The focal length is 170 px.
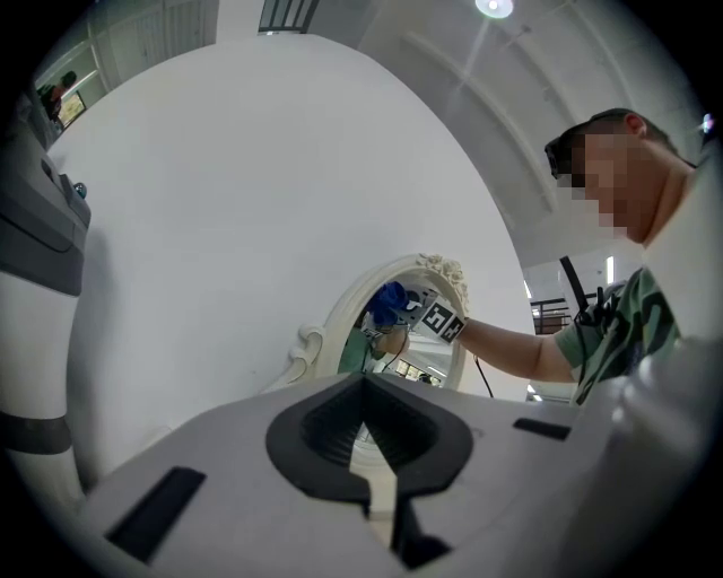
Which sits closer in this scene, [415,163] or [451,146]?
[415,163]

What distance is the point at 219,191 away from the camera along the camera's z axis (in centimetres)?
32.6

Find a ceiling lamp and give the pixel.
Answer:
[495,8]

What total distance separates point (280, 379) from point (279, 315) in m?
0.141

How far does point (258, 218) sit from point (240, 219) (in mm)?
44

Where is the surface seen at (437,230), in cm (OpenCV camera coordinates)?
(31.0, -23.9, 64.9)

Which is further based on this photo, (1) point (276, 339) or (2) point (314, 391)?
(1) point (276, 339)

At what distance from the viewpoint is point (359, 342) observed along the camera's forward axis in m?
0.435

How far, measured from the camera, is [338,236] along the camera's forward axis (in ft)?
1.467

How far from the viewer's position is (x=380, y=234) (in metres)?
0.509

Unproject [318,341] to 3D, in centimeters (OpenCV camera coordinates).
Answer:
(-9.4, 11.2, 34.7)

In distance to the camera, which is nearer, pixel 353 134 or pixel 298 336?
pixel 298 336

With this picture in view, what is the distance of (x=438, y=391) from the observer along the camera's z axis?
0.079 m

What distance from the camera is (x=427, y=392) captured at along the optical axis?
0.078 m

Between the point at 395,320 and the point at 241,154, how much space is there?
667 millimetres

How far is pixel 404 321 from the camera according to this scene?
417mm

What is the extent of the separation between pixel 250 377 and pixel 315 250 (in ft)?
1.096

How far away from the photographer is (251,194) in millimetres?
361
